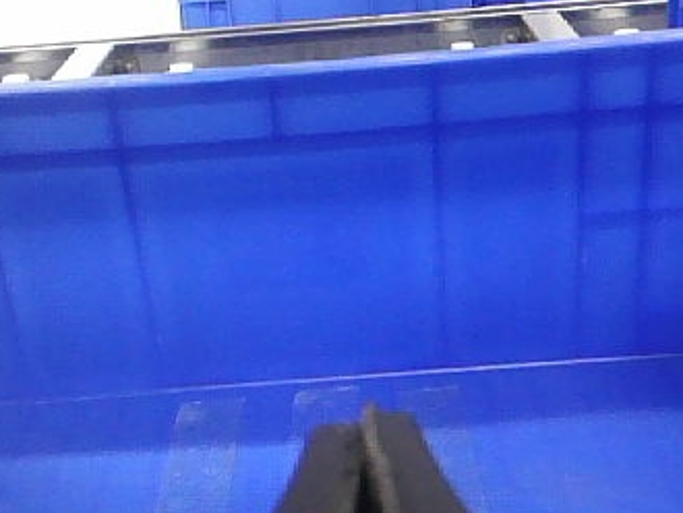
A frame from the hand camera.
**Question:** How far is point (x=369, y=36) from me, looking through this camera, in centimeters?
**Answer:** Maybe 110.9 centimeters.

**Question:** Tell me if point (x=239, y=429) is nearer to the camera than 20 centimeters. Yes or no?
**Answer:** no

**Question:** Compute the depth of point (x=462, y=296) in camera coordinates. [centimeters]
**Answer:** Maybe 48.2 centimeters.

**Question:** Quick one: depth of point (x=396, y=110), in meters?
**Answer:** It's roughly 0.441 meters from the lens.

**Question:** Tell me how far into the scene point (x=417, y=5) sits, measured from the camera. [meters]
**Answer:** Roughly 1.475 meters from the viewpoint.

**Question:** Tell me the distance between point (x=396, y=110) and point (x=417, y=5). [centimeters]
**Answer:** Around 108.1 centimeters.

